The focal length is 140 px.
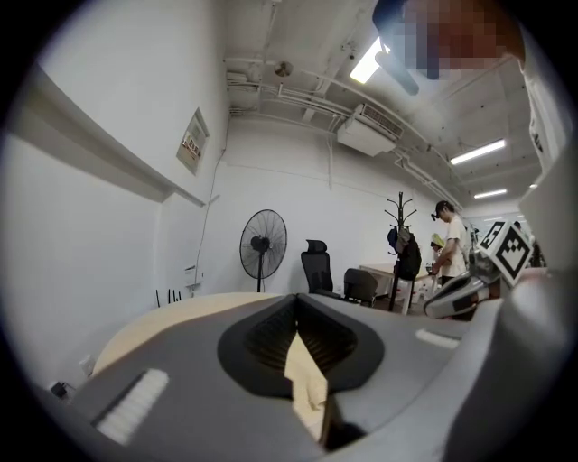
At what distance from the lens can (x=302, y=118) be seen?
6.365 feet

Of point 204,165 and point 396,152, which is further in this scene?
point 396,152

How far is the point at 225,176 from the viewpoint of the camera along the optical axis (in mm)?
1697

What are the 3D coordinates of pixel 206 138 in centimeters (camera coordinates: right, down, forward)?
(-98.6, -103.7, 122.8)

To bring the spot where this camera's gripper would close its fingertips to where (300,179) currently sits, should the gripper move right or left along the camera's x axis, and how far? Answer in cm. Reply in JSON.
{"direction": "right", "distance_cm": 10.7}

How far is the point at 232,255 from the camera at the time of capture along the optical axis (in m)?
1.657

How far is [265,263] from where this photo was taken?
5.091 ft

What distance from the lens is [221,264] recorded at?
1.608 metres

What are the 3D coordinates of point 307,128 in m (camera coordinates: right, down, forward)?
(0.256, -1.739, 2.027)

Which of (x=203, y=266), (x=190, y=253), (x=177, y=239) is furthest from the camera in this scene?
(x=203, y=266)

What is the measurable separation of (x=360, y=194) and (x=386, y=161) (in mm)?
1330

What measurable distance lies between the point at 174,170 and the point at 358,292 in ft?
6.939

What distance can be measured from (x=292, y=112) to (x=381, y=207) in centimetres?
240.7

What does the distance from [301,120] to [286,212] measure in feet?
5.446

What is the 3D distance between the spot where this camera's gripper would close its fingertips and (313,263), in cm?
143.1

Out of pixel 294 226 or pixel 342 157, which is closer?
pixel 294 226

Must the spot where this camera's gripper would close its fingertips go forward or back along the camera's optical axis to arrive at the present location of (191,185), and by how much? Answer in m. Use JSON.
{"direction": "forward", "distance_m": 0.978}

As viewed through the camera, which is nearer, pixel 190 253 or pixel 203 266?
pixel 190 253

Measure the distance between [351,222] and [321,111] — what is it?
6.046 ft

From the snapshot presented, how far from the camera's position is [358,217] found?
218.4 centimetres

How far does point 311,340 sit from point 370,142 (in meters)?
2.640

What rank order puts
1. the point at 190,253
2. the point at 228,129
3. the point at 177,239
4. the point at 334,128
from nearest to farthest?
1. the point at 177,239
2. the point at 190,253
3. the point at 228,129
4. the point at 334,128

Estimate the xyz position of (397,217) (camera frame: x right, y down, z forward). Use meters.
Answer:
(2.212, -0.233, 2.442)

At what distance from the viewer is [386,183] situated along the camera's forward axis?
8.025 feet

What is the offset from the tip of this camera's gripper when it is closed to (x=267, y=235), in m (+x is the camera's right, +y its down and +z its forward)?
(-0.290, 0.016, 1.414)

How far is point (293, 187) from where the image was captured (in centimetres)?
193.7

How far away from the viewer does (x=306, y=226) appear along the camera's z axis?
1.946 metres
